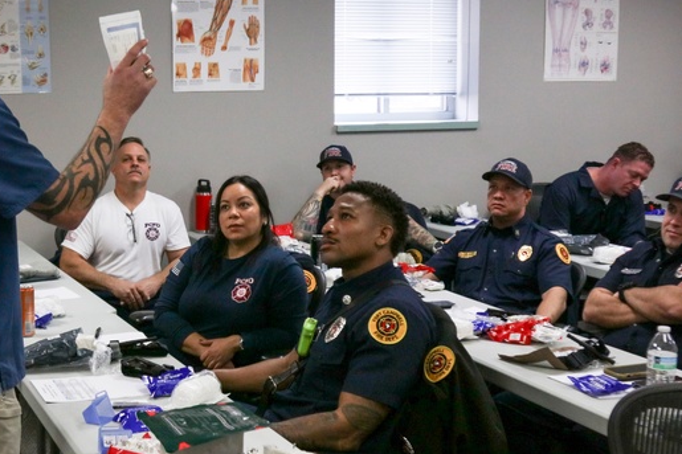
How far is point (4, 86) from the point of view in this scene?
5.21m

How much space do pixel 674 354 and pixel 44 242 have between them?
362 cm

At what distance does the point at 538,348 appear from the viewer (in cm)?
297

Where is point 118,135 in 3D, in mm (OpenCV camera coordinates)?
(-426, -175, 1895)

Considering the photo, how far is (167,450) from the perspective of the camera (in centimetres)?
158

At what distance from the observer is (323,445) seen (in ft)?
7.64

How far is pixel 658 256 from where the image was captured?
362 cm

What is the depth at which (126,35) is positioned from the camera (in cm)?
192

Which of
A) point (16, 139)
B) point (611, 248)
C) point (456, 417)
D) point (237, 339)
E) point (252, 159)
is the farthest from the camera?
point (252, 159)

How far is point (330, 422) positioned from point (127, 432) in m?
0.53

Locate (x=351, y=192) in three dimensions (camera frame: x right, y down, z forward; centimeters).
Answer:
(3, -9, 272)

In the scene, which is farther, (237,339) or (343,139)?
(343,139)

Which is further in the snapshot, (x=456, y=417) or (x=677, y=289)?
(x=677, y=289)

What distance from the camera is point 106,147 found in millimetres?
1881

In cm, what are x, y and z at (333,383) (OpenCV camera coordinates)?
(-2, 40, 255)

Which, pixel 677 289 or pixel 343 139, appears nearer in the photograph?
pixel 677 289

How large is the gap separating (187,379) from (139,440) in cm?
34

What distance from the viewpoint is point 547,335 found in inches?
121

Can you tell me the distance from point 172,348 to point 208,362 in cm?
19

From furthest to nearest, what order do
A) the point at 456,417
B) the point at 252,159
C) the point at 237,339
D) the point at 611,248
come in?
the point at 252,159 > the point at 611,248 > the point at 237,339 > the point at 456,417

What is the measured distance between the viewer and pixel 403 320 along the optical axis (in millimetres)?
2405

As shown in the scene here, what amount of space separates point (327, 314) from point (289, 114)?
3.35 m

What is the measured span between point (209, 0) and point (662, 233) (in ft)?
10.1
